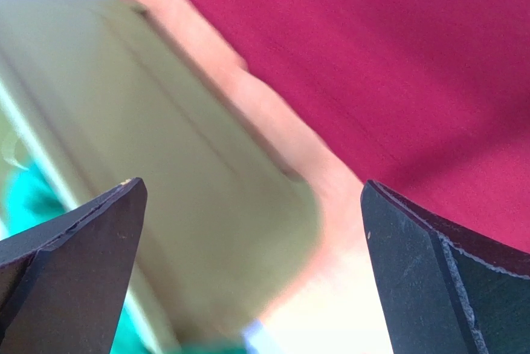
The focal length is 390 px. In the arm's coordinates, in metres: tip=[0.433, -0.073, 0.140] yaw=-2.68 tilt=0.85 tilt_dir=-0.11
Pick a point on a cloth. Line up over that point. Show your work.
Cloth: at (436, 34)
Spot straight below the gripper: (407, 105)
Error right in the picture ≈ 0.009 m
Error up in the picture ≈ 0.043 m
Picture right, in the arm's axes = (cos(yaw), sin(yaw)) = (cos(-2.68), sin(-2.68)) = (-0.895, -0.445)
Picture up, in the arm's axes = (-sin(yaw), cos(yaw)) = (0.445, -0.895)
Move = error right * picture right + error up * picture up = 0.009 * (-0.895, -0.445) + 0.043 * (0.445, -0.895) = (0.011, -0.042) m
Target = tip + move = (0.433, -0.073) + (0.011, -0.042) = (0.444, -0.115) m
Length of the move = sqrt(0.011^2 + (-0.042)^2) = 0.043 m
Lined up to begin with (within 0.02 m)? 0.043 >= 0.02, so no
